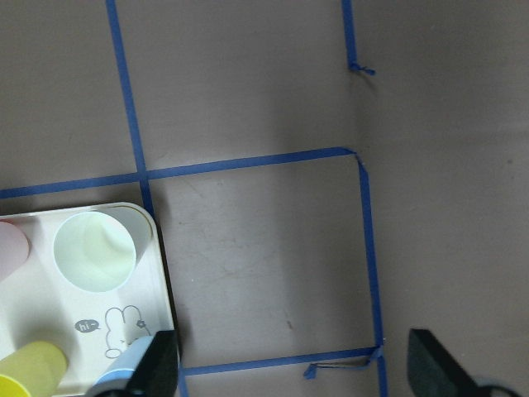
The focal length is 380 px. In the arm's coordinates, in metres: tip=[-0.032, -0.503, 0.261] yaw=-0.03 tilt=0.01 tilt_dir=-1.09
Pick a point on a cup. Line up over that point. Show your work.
Cup: pixel (31, 372)
Spot straight below the gripper: (278, 223)
Error right in the image ~ -0.256 m
Error up in the image ~ -0.140 m
Image right, in the arm's axes = (cos(yaw), sin(yaw)) = (cos(-0.03), sin(-0.03)) = (1.000, -0.030)
Image up, in the arm's axes = (-sin(yaw), cos(yaw)) = (0.030, 1.000)
Move = error right * image right + error up * image up = -0.256 * (1.000, -0.030) + (-0.140) * (0.030, 1.000) = (-0.260, -0.132) m
Goal = tip + move = (-0.032, -0.503) + (-0.260, -0.132) = (-0.292, -0.635) m
Distance to move = sqrt((-0.260)**2 + (-0.132)**2) = 0.292 m
Lined up before moving (within 0.02 m)? 0.292 >= 0.02, so no
